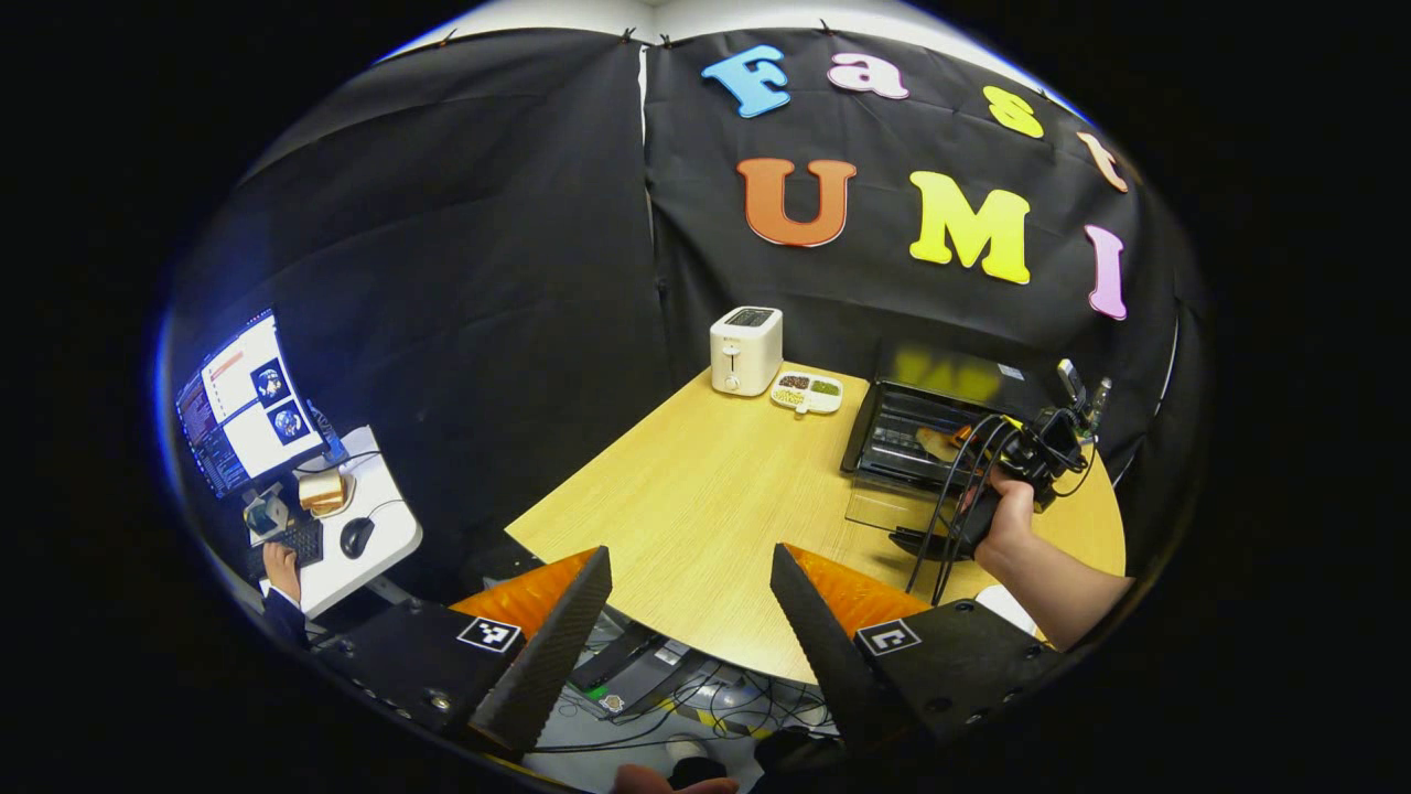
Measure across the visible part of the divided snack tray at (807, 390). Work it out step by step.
Physical size: about 16.2 cm
Opposite edges: (772, 387), (841, 401)
Size in the image = sqrt((841 - 772)^2 + (401 - 387)^2) = 70 px
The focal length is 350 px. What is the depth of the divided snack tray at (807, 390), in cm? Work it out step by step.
Depth = focal length * physical size / size in the image = 350 * 16.2 / 70 = 81.0 cm
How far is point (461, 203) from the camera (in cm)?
46.6
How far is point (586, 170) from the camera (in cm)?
66.5
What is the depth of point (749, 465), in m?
0.577
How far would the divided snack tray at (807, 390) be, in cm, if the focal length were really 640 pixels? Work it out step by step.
Depth = focal length * physical size / size in the image = 640 * 16.2 / 70 = 148.1 cm
